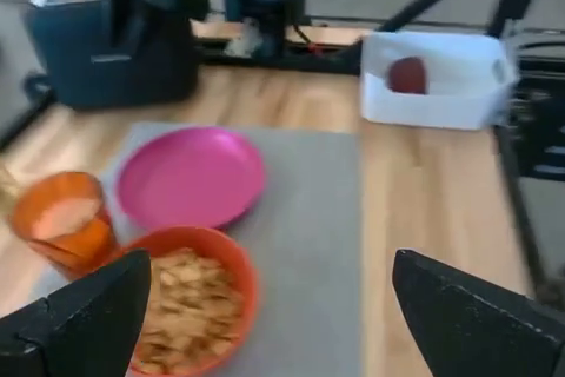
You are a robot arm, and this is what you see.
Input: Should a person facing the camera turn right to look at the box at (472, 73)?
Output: no
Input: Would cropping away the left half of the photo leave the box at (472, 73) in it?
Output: yes
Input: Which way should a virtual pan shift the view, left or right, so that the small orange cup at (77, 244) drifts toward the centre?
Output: left
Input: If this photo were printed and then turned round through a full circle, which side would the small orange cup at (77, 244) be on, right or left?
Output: left
